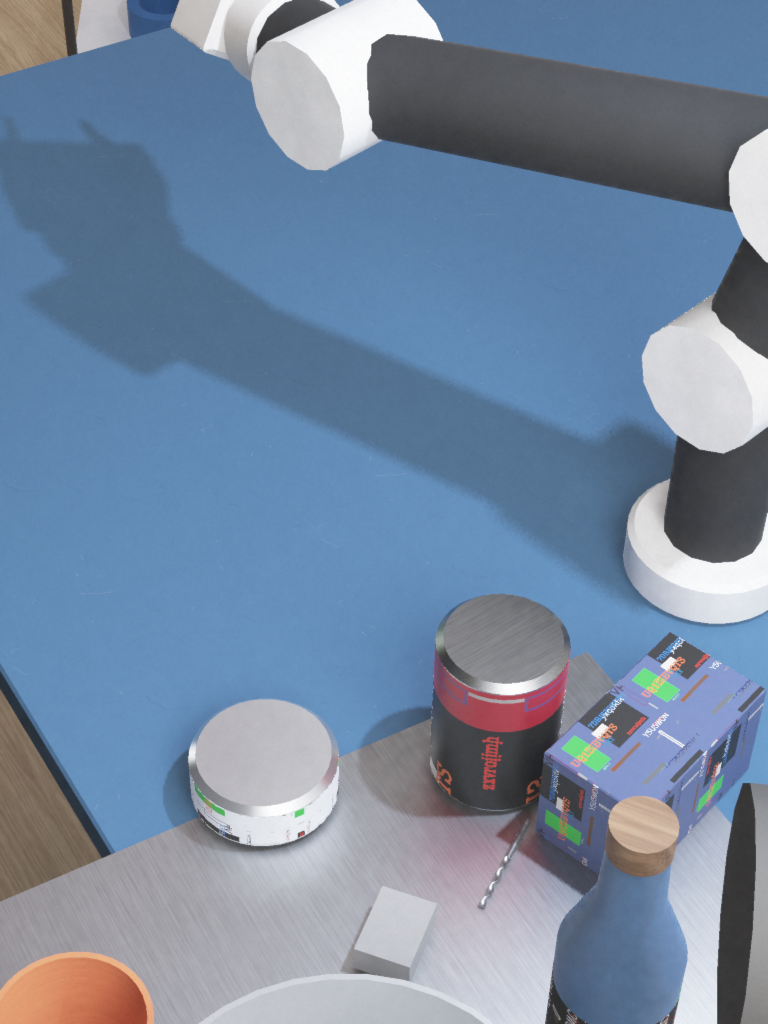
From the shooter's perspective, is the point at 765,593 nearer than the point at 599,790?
No

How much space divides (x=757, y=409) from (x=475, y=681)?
224mm

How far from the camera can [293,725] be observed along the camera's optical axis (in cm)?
112.0

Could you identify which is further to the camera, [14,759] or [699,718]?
[14,759]

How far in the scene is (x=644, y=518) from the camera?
1248 millimetres

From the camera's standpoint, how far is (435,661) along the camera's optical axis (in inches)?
42.36

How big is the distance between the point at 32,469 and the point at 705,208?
58.0 cm

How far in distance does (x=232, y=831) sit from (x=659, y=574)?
1.037 feet

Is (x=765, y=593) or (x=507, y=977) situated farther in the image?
(x=765, y=593)

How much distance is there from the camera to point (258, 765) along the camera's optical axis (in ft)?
3.606

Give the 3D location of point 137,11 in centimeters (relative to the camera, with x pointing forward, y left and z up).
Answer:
(278.4, 35.0, 71.0)

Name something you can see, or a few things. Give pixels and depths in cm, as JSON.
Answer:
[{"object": "box", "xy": [650, 747], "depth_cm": 106.5}]

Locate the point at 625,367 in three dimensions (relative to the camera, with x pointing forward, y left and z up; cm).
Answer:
(140.8, -17.3, 10.4)

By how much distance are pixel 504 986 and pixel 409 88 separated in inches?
19.83

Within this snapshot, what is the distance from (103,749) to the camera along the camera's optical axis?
3.779ft

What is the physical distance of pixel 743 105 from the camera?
3.373 feet

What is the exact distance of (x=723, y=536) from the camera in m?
1.204

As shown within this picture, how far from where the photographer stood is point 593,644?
1217 mm
